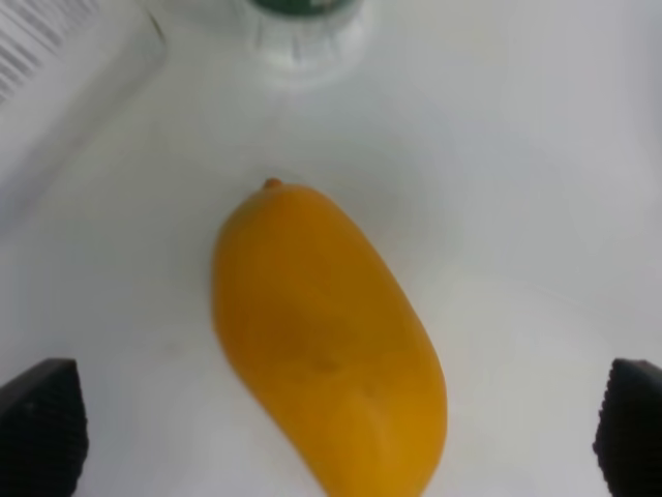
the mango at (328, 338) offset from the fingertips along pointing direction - 2.9 in
